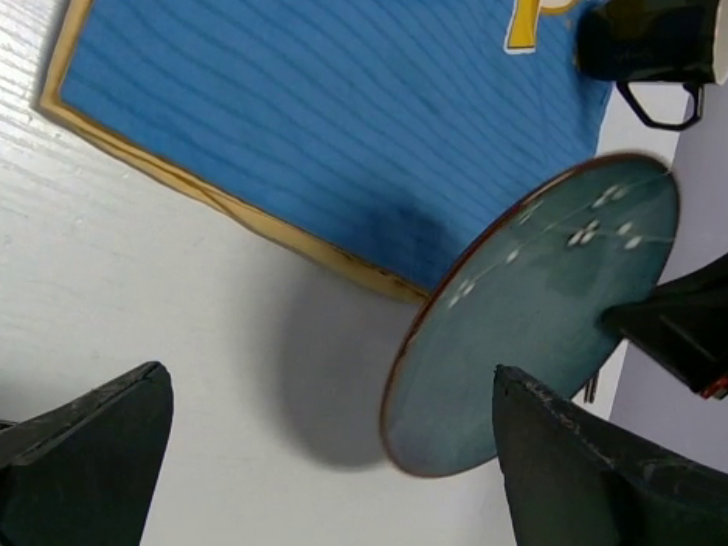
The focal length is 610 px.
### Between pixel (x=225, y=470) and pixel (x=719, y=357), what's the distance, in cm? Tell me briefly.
Looks like 31.7 cm.

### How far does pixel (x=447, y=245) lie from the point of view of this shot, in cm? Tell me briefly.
About 42.8 cm from the camera.

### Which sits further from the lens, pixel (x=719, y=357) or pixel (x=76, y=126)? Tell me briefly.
It's pixel (x=719, y=357).

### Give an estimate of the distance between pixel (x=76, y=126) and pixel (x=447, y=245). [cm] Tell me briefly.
Close to 26.3 cm.

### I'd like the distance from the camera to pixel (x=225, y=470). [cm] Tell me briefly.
30.7 cm from the camera.

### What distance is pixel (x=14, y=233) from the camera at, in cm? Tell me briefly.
The depth is 21.6 cm.

